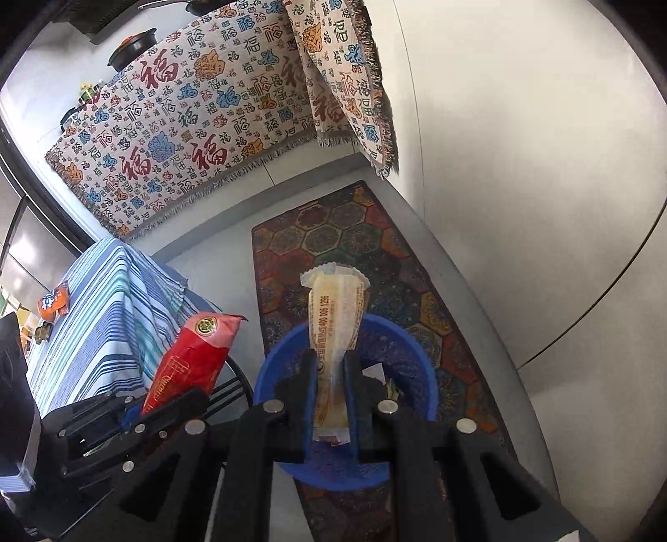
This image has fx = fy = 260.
- I want to know how far the spot at pixel (294,249) is from the camera.
- 858 millimeters
- Tell me which of the spot at pixel (367,402) and the spot at pixel (420,104) sits nearer to the lens.
- the spot at pixel (367,402)
- Depth estimate for the spot at pixel (383,196), please.
- 886 millimeters
- hey which is further back, the spot at pixel (500,141) or the spot at pixel (514,266)
- the spot at pixel (514,266)
- Calculate the distance from the spot at pixel (296,429) to the spot at pixel (294,249).
- 814 millimeters
- Estimate depth: the spot at pixel (296,429).
- 70 millimeters
- Work out how far the spot at pixel (420,104) is from the spot at pixel (383,196).
- 535 millimeters
